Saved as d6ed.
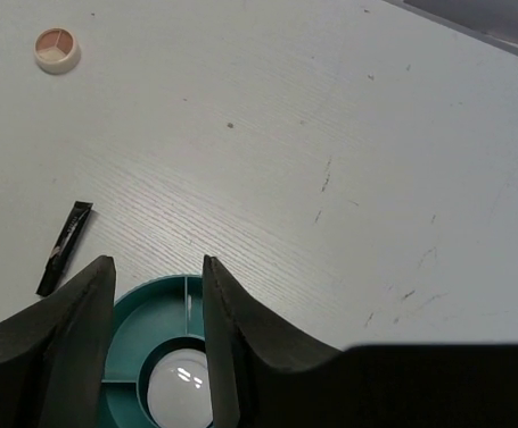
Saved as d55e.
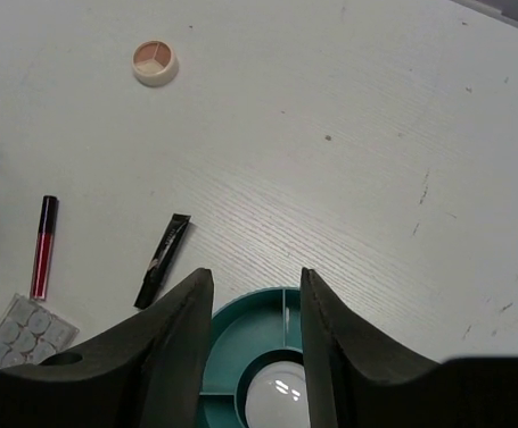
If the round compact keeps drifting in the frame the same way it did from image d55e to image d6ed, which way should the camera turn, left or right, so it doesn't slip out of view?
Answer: Left.
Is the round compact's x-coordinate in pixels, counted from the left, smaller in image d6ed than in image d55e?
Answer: Yes.
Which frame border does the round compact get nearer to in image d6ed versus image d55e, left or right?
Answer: Left.
